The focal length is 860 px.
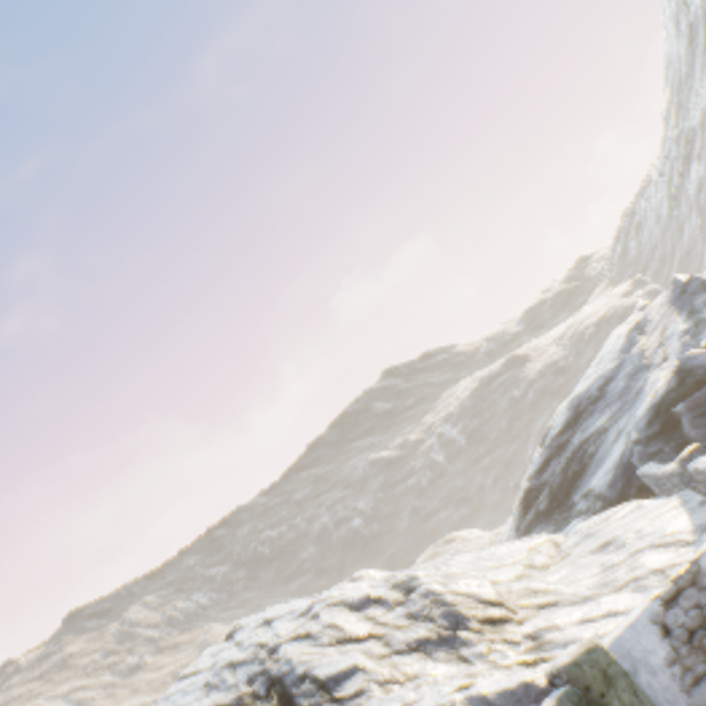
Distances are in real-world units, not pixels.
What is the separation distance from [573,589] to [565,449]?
15.3m

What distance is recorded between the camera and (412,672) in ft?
62.7

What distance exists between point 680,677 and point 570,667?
1.63m

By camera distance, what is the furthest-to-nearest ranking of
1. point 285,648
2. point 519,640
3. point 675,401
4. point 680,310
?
point 680,310
point 675,401
point 285,648
point 519,640

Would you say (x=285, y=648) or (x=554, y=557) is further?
(x=554, y=557)

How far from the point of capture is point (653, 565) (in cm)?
2014

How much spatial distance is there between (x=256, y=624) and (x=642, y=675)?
15.0 metres

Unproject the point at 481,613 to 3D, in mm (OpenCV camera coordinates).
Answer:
(2521, 5589, 20604)

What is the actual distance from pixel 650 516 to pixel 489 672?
29.2ft

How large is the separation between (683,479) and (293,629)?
10294 millimetres

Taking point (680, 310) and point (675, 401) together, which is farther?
point (680, 310)

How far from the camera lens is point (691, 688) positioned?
12884 millimetres

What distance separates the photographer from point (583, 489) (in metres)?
32.5

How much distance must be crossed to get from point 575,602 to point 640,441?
939 centimetres

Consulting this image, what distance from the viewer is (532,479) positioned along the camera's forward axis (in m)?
36.9

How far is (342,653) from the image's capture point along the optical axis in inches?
801

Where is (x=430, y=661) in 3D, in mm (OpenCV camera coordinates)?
(1329, 6298, 19389)

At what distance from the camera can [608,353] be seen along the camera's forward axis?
1445 inches

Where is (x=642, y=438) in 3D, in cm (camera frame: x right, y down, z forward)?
(818, 233, 2821)

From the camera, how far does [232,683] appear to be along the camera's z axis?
21620 millimetres

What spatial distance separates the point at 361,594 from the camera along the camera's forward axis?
23.2 m

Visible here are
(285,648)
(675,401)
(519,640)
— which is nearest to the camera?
(519,640)
